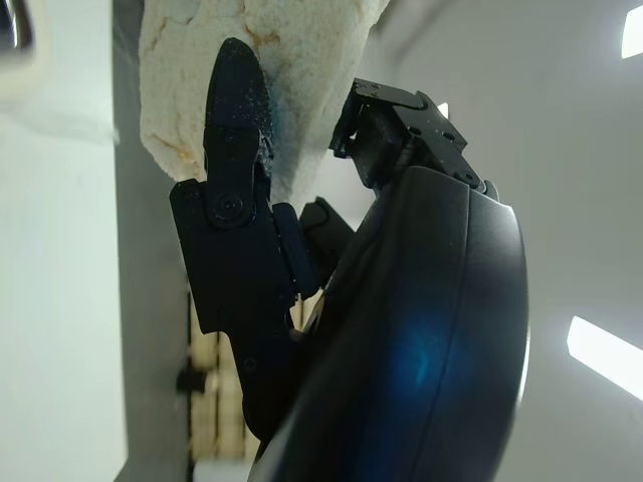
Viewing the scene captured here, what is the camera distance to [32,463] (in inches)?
13.82

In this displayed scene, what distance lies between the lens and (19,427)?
336mm

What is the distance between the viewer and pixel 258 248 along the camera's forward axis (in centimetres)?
7.7
